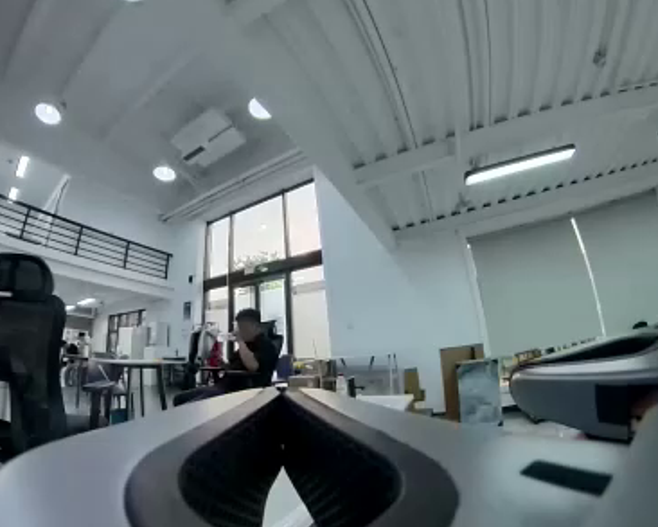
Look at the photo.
Which object lies further away from the lens, pixel x=191, y=310 or pixel x=455, y=186?
Answer: pixel x=191, y=310
Nearer to camera: pixel x=132, y=276, or pixel x=337, y=128?
Answer: pixel x=337, y=128
Camera-to-pixel x=81, y=317 range?
Answer: 15.7 feet
How far does pixel x=306, y=207 lie from the point of view of this shot?
Answer: 17.7 feet
